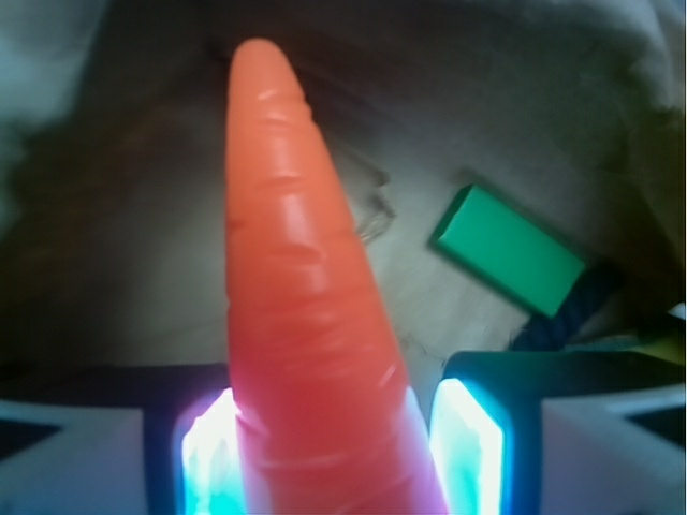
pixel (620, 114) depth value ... 100 mm
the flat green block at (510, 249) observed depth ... 146 mm
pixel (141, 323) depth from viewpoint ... 142 mm
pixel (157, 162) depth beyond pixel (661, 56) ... 72 mm
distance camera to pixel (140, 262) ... 143 mm
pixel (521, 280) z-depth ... 146 mm
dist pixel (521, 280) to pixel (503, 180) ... 43 mm
